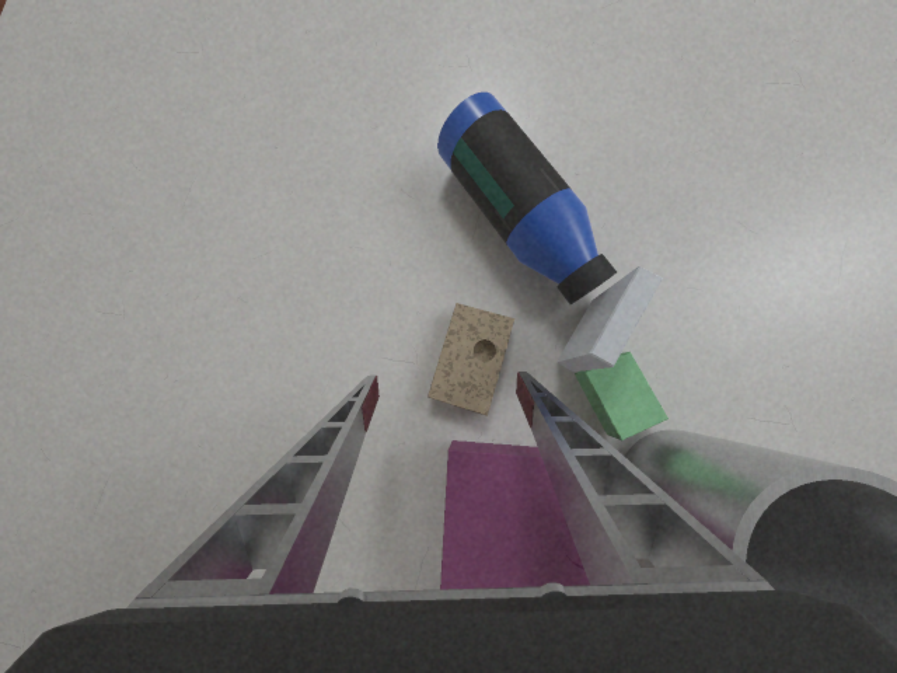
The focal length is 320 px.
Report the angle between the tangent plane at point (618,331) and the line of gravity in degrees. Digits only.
90
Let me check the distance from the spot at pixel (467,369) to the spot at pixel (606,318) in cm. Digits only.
8.1
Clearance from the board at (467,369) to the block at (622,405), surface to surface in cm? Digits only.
4.5
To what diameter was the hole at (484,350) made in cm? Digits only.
1.4
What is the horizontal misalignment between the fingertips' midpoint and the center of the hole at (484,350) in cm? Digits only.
2.8
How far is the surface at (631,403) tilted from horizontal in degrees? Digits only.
0
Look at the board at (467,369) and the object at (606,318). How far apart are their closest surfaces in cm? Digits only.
3.3
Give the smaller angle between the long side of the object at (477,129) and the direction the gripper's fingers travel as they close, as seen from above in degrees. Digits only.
58
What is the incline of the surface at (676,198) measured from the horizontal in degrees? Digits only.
0
